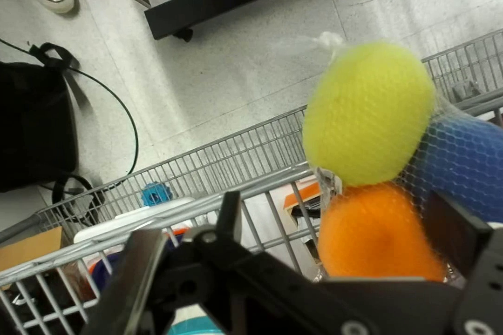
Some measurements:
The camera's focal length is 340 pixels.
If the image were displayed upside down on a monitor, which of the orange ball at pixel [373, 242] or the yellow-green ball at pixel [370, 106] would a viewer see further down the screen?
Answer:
the yellow-green ball
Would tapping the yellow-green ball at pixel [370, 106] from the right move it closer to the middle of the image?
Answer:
yes
